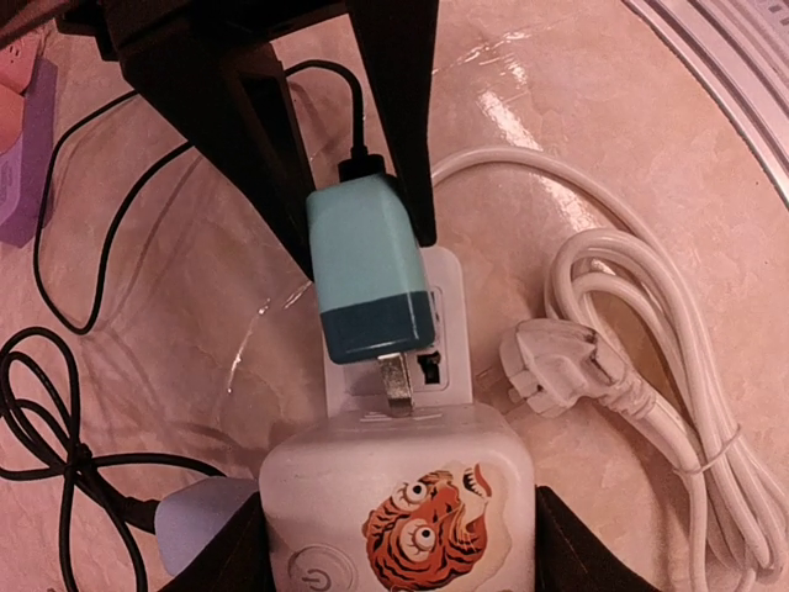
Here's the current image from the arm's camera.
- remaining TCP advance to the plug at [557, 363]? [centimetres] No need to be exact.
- I'd say 5 cm.
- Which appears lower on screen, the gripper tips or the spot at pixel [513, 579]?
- In the picture, the spot at pixel [513, 579] appears lower than the gripper tips.
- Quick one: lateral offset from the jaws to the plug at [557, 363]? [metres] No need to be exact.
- About 0.05 m to the right, I think.
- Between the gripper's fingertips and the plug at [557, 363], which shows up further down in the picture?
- In the picture, the gripper's fingertips appear further down.
